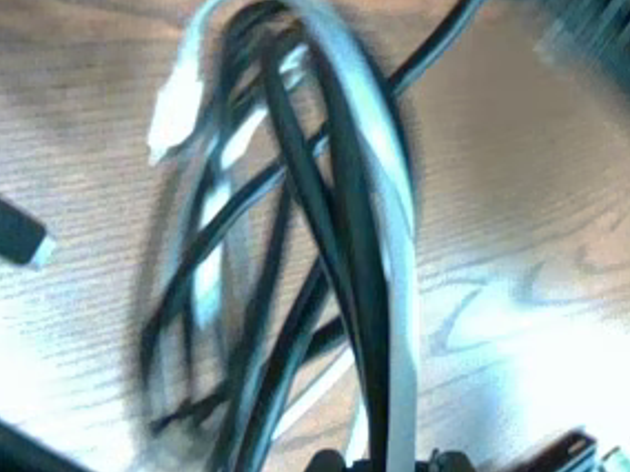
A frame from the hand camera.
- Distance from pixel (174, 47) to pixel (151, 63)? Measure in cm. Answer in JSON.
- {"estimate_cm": 1.2}
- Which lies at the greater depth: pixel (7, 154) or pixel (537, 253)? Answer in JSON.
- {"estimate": "pixel (537, 253)"}
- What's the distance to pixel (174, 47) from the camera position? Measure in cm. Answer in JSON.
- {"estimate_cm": 31.4}
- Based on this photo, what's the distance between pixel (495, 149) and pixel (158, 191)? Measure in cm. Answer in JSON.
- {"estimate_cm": 24.2}
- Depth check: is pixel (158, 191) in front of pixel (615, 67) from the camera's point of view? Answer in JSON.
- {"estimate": false}
